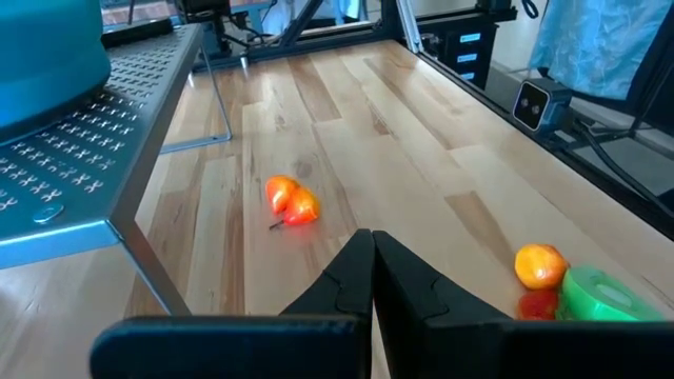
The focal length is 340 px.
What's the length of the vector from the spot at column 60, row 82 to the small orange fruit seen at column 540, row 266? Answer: ~304 mm.
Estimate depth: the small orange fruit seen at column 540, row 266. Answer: ~224 mm.
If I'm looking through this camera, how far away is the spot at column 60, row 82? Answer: ~178 mm.
